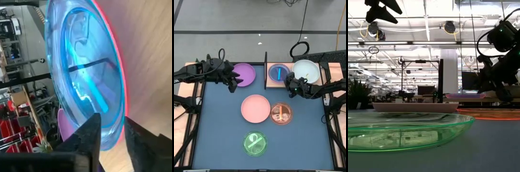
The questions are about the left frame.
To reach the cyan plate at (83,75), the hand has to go left.
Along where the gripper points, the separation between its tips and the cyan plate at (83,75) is 7.1 cm.
